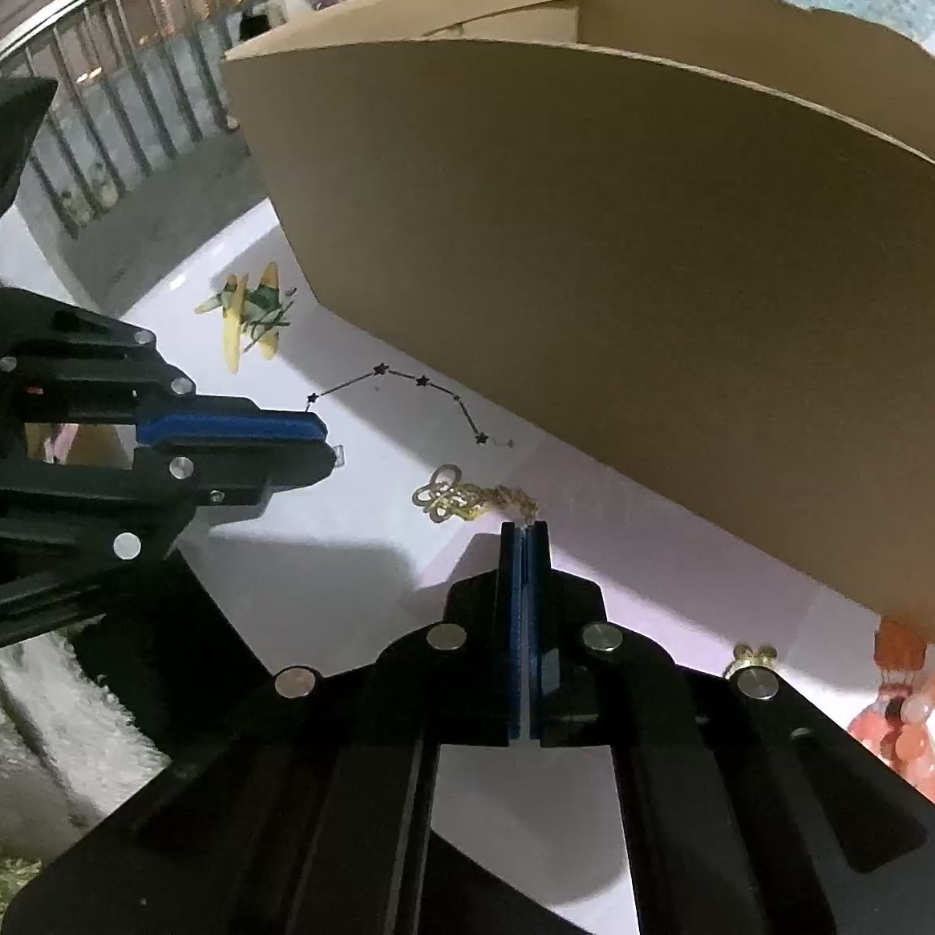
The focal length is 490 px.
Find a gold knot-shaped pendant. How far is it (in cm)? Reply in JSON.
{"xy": [447, 504], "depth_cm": 14.3}
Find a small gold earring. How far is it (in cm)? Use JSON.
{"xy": [754, 655], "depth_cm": 11.1}
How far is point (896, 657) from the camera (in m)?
0.10
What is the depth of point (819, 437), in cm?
8.5
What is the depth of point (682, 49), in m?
0.20
